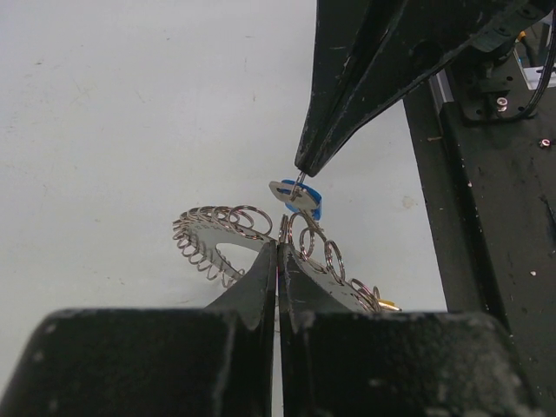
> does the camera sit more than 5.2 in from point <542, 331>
Yes.
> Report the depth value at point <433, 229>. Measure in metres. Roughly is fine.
0.31 m.
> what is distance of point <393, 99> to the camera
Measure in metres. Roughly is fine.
0.11 m.
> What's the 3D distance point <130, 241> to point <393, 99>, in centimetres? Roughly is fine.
30 cm.
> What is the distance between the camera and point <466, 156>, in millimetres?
328 mm.
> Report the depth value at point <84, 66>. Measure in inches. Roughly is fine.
17 in.
